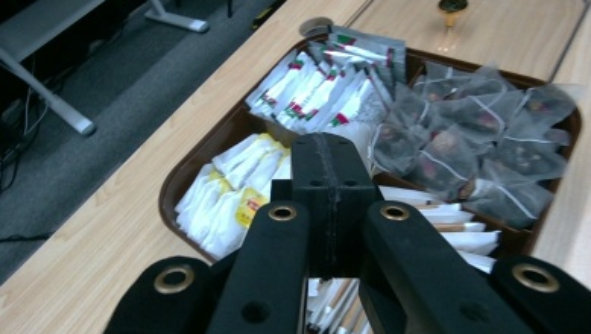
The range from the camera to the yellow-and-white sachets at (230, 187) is 30 cm.
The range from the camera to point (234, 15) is 184 cm.
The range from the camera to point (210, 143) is 30 cm.
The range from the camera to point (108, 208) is 36 cm.
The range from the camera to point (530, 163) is 22 cm.
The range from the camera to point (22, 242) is 127 cm.
